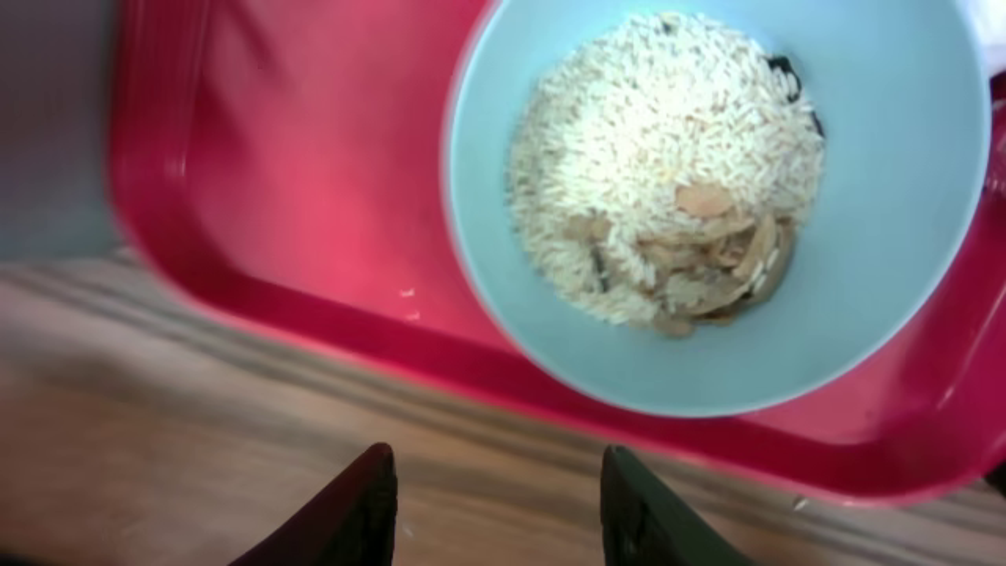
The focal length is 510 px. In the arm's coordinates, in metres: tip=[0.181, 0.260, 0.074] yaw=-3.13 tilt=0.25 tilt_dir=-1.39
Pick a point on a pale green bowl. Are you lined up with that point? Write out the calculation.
Pale green bowl: pixel (882, 54)
Where the gripper would land: (510, 335)
Gap right in the image ≈ 0.094 m
Gap up in the image ≈ 0.086 m
Image right, in the arm's axes = (cos(yaw), sin(yaw)) = (cos(-3.13), sin(-3.13)) = (-1.000, -0.012)
Image up, in the arm's axes = (-sin(yaw), cos(yaw)) = (0.012, -1.000)
Move = gap right × image right + gap up × image up = 0.094 × (-1.000, -0.012) + 0.086 × (0.012, -1.000) = (-0.093, -0.087) m
New position = tip + move = (0.181, 0.260) + (-0.093, -0.087) = (0.088, 0.173) m
Distance to move = √((-0.093)² + (-0.087)²) = 0.127 m
Lined up (within 0.02 m)? 0.127 ≥ 0.02, so no
